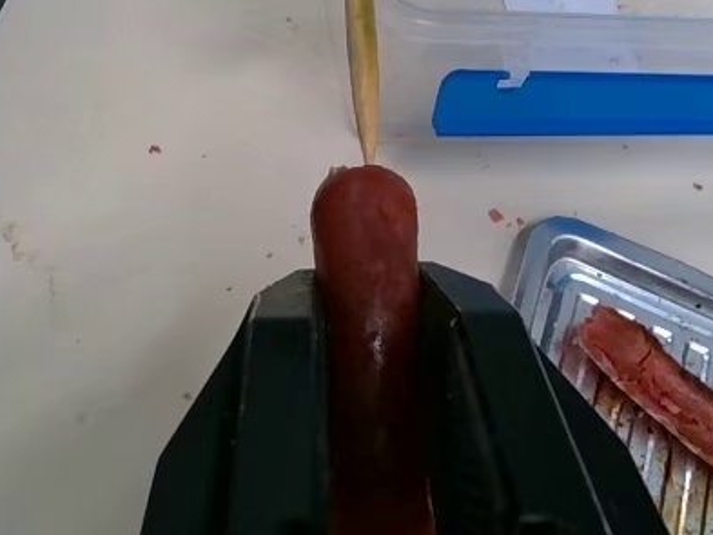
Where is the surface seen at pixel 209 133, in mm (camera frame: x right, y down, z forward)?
(-47, -43, 227)

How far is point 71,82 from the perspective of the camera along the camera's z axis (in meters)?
0.22

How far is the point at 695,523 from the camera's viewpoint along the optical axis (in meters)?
0.20

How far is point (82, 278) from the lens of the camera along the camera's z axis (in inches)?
7.96

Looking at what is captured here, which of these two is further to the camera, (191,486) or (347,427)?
(347,427)

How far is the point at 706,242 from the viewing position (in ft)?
0.80

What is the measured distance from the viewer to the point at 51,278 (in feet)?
0.66

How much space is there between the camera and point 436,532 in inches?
3.18

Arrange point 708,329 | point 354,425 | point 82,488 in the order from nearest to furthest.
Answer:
point 354,425, point 82,488, point 708,329

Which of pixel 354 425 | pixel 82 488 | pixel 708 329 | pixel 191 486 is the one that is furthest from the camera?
pixel 708 329

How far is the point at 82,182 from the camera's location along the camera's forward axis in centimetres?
21.2

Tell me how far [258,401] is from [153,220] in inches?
6.22

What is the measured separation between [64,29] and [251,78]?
2.52 inches

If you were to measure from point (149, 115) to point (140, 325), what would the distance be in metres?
0.07

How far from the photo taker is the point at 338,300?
86 millimetres

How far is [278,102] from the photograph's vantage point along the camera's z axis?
23.6cm

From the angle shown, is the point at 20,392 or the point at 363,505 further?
the point at 20,392

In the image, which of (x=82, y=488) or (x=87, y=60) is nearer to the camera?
(x=82, y=488)

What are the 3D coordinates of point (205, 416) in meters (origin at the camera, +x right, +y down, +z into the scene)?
(-0.015, 0.014, 0.069)

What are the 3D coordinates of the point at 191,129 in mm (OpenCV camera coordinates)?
(-53, -44, 226)

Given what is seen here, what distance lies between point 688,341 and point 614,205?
50 millimetres

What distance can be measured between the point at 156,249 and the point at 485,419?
0.16 metres

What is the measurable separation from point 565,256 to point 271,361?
17.2 cm
